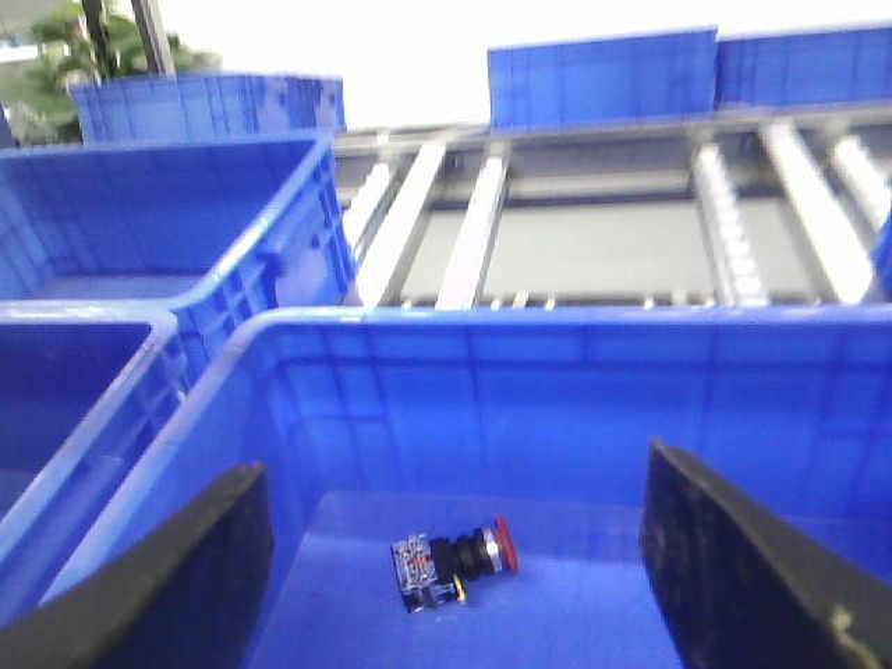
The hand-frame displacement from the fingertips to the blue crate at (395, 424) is 37 millimeters left, 161 millimeters down and 315 millimeters forward.
